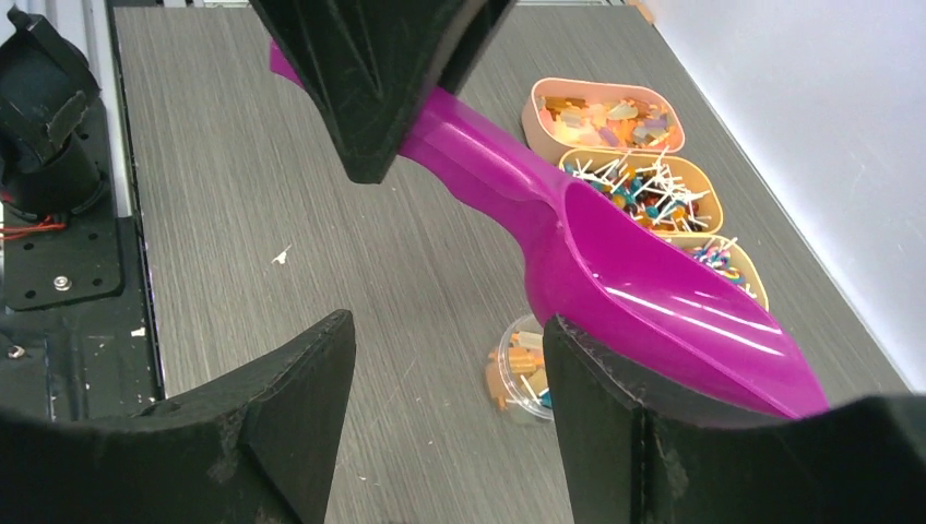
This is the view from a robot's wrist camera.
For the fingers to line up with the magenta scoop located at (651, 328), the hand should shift 6.0 cm to the right.
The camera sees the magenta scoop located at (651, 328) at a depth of 13.9 cm.
